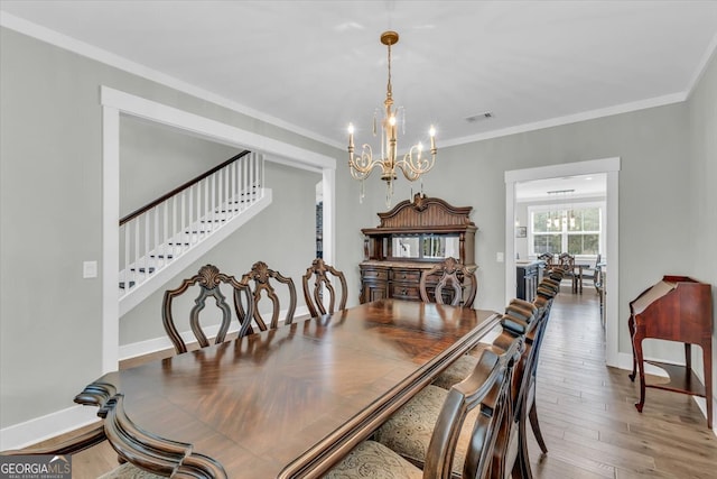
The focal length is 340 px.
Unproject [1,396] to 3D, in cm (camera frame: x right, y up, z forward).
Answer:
(-225, -99, 216)

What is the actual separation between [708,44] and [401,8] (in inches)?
89.2

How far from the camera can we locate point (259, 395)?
4.07 ft

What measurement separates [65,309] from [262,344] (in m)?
1.65

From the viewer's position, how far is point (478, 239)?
14.8 feet

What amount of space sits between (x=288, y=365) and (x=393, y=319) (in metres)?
1.04

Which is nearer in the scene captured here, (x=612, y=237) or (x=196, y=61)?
(x=196, y=61)

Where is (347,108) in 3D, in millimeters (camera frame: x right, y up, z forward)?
(-111, 1371, 3584)

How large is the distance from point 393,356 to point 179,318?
12.7 ft

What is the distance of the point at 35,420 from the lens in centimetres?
228

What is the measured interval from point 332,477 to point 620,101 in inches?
164

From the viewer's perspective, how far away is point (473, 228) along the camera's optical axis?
14.5 feet

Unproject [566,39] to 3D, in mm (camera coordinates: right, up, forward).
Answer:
(1449, 1390, 2389)

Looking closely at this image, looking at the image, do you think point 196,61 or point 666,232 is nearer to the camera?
point 196,61

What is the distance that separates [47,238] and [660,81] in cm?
503

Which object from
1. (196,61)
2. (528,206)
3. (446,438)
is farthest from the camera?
(528,206)

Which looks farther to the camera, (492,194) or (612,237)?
(492,194)

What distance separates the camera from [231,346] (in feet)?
5.99

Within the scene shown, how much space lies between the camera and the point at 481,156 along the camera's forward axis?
4.47m

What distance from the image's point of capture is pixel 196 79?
3.01 meters

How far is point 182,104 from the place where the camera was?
10.1ft

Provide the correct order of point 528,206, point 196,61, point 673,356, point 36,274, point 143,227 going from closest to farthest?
1. point 36,274
2. point 196,61
3. point 673,356
4. point 143,227
5. point 528,206

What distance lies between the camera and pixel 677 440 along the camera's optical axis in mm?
2246
